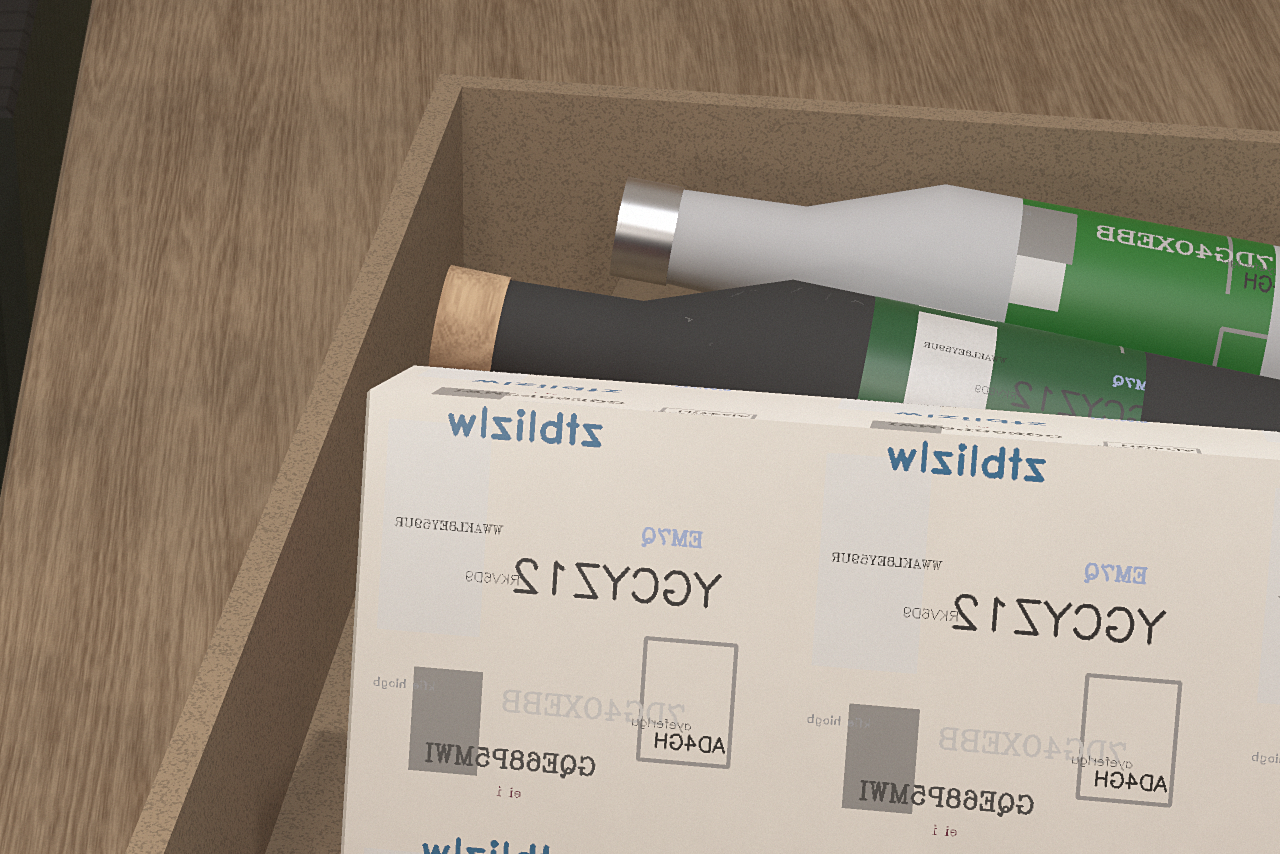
* **real distance point (x=574, y=764) to the bottle at (x=975, y=264) (millimetres):** 326
* **the bottle at (x=975, y=264) depth value (millimetres):** 1041
* **point (x=30, y=284) depth (millimetres):** 2018
* **point (x=845, y=183)/point (x=923, y=513) farther from lens:** point (x=845, y=183)
* **point (x=247, y=179) depth (from camera) (millimetres):** 1258
* **measured depth of point (x=574, y=764) (millimetres):** 758
